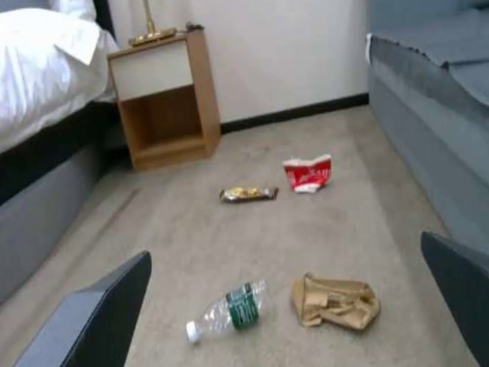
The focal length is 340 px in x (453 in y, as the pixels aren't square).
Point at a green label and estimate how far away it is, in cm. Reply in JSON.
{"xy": [243, 309], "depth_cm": 67.8}
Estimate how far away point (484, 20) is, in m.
1.029
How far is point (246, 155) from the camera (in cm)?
157.7
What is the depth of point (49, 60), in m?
1.213
